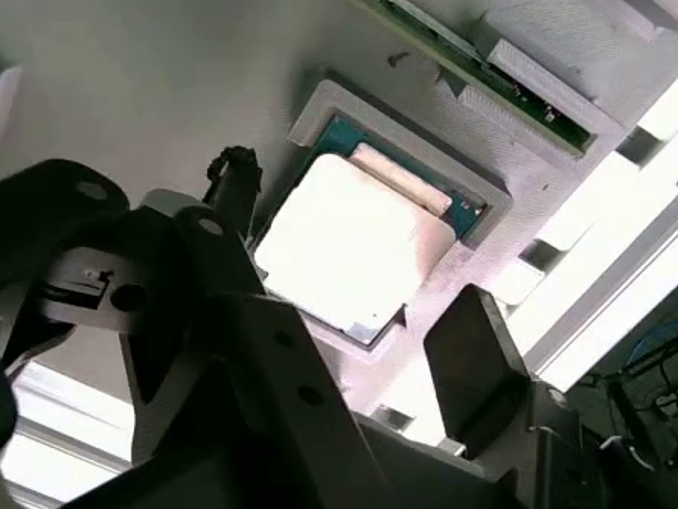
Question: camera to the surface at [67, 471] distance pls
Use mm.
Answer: 237 mm

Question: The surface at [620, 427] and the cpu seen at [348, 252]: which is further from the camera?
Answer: the surface at [620, 427]

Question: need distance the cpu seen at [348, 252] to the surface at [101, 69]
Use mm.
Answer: 79 mm

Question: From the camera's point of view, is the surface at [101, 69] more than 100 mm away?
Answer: yes

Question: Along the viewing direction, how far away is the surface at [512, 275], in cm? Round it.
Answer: 19 cm

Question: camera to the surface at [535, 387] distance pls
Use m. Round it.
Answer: 0.12 m

